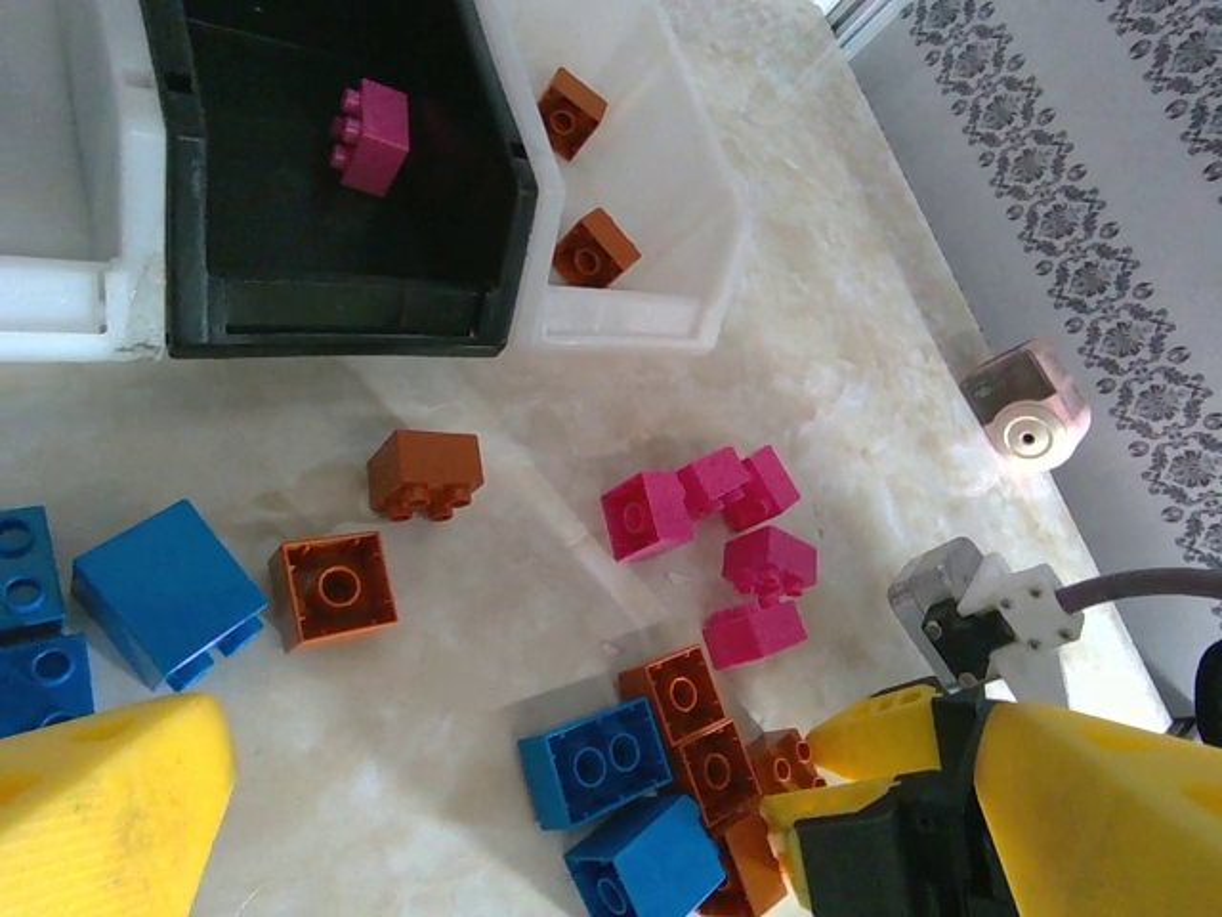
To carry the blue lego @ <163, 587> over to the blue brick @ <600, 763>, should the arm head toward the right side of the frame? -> yes
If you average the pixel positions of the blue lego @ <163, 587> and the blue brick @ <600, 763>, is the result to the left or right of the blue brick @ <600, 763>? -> left
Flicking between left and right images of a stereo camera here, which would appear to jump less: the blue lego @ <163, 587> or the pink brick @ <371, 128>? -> the pink brick
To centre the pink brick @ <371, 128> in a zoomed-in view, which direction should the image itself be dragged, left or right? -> right
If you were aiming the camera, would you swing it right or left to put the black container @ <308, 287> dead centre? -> left
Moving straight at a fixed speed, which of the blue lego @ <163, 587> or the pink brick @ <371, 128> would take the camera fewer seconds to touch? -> the blue lego
